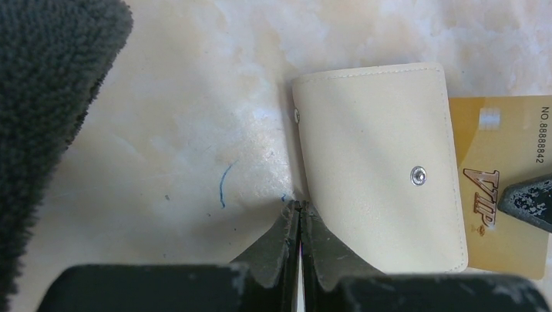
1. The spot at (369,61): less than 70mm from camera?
no
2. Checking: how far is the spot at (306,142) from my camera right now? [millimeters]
146
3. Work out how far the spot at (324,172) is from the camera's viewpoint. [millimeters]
142
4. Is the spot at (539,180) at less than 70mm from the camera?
no
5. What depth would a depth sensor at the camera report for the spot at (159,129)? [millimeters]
136
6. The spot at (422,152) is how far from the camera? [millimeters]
150
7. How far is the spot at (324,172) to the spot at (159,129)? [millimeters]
70
